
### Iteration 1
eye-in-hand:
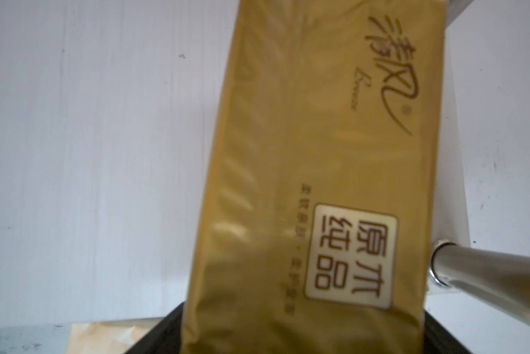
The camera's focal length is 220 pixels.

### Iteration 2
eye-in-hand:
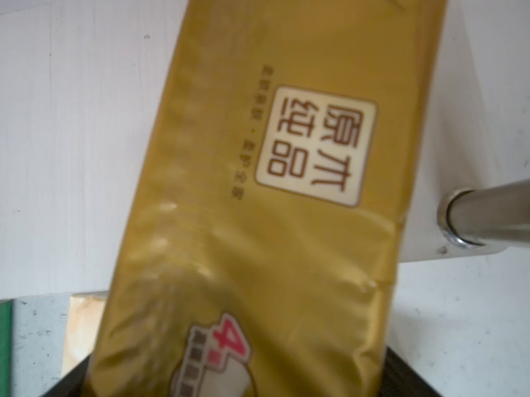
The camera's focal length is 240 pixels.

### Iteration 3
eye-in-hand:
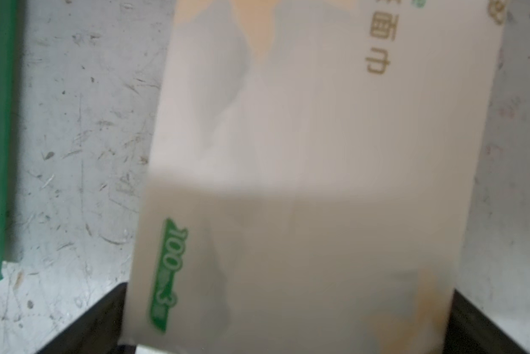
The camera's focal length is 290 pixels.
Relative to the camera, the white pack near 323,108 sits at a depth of 75 mm.
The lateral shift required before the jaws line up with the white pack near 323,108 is 13 mm right.
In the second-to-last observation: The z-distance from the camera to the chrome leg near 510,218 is 98 mm.
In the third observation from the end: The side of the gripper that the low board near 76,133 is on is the left.
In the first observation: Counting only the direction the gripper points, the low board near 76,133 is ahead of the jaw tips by 76 mm.
